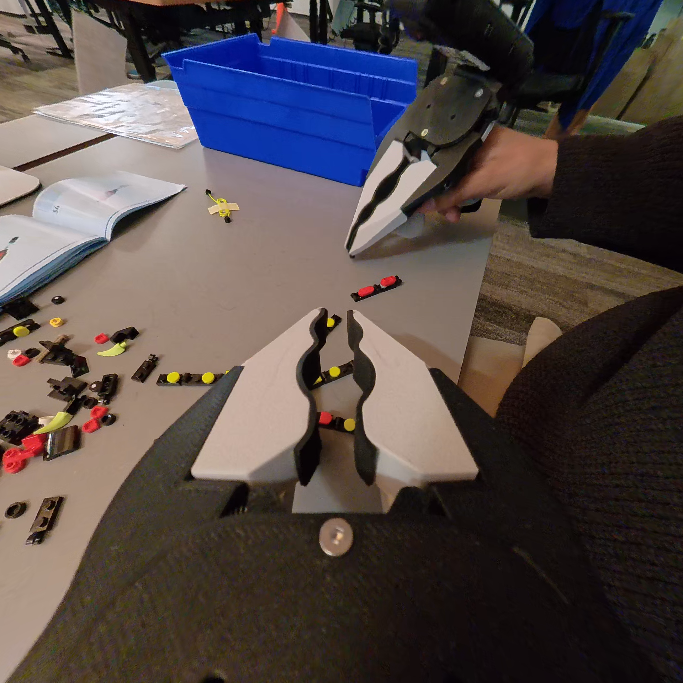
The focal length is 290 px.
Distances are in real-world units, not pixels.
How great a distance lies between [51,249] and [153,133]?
32.0 centimetres

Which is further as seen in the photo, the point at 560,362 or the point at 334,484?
the point at 560,362

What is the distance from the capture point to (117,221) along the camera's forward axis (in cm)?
30.0

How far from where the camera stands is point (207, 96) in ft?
1.23

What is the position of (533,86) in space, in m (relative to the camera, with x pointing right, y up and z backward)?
(1.037, 1.382, -1.552)

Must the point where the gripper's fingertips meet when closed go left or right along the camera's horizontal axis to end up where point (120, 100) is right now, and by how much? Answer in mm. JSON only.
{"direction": "left", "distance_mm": 415}

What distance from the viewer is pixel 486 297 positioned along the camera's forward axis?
1311 millimetres

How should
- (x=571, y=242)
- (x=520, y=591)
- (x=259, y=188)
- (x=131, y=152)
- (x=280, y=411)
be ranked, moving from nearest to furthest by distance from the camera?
(x=520, y=591) < (x=280, y=411) < (x=259, y=188) < (x=131, y=152) < (x=571, y=242)

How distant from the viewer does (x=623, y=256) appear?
156.6 cm

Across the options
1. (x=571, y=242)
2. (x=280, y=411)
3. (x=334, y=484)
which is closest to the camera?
(x=280, y=411)

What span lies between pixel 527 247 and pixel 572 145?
62.53 inches

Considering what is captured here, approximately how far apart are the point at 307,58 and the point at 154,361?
545 mm

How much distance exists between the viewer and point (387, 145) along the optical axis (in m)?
0.26

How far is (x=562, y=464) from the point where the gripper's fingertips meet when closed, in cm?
16.5

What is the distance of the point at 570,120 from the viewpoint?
1736 mm

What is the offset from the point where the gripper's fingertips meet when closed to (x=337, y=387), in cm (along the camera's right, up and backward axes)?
(-0.3, -4.9, -6.2)

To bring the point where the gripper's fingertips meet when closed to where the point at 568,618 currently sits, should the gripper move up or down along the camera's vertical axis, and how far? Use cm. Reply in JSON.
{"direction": "down", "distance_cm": 5.5}

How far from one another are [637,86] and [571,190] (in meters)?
4.25

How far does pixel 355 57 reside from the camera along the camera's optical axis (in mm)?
444

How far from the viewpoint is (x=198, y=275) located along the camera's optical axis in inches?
10.91

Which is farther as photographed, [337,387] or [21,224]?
[21,224]

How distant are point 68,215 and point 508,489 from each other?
1.437 ft

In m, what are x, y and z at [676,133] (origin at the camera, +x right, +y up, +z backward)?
(0.261, 0.162, -0.223)

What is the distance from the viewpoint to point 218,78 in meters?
0.35

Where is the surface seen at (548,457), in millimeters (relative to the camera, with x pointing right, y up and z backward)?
(135, -75, -187)

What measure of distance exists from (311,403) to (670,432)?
0.18 meters

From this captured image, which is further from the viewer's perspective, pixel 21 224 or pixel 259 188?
pixel 259 188
